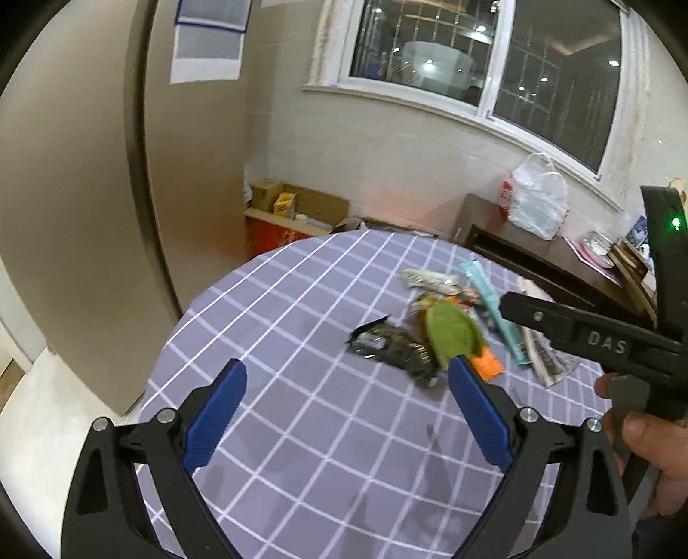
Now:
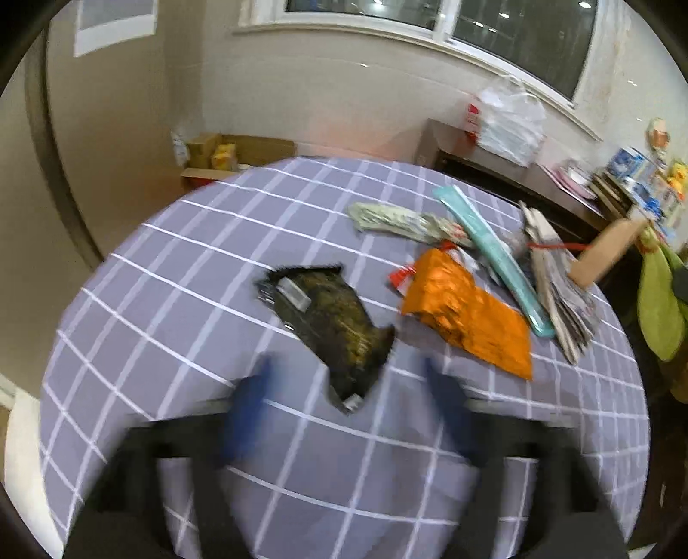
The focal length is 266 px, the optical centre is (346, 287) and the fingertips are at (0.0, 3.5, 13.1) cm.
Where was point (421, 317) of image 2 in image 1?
[427, 342]
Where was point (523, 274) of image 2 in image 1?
[513, 324]
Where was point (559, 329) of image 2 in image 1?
[535, 361]
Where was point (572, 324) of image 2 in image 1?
[546, 359]
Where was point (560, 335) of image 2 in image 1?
[535, 365]
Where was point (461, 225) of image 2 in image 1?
[475, 288]
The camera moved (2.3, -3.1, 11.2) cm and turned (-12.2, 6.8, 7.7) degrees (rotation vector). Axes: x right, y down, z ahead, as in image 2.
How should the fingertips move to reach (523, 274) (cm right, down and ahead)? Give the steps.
Match in image 1: (513, 324)
Lens distortion: too large to triangulate
Depth by eye ≈ 18.4 cm
Right of the camera ≈ 14.7 cm
Down from the camera ≈ -1.1 cm
From the fingertips = (right, down, depth) - fingertips = (14.7, -1.1, 18.4) - (0.0, 3.5, 13.1) = (14.7, -4.6, 5.3) cm
Between the fingers? no
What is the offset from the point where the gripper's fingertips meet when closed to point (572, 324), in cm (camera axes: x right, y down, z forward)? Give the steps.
Match in image 1: (546, 359)
Lens distortion: noticeable, but triangulation still works here
With the camera's turn undone = (546, 359) rotated by (12.2, -6.8, -7.7) degrees = (500, 275)
Parallax in x = 500 - 572 = -72 px
Pixels from centre = 500 - 346 = 154 px
Depth = (focal length * move right - pixels from centre * move ahead) / parallax = (266 * 2.3 - 154 * 11.2) / (-72) = (611.8 - 1724.8) / (-72) = -1113 / (-72) = 15.5 cm
Right of the camera ≈ 18.4 cm
Down from the camera ≈ 2.9 cm
From the fingertips = (right, down, depth) - fingertips = (18.4, 2.9, 15.5) - (0.0, 3.5, 13.1) = (18.4, -0.6, 2.4) cm
Between the fingers? no
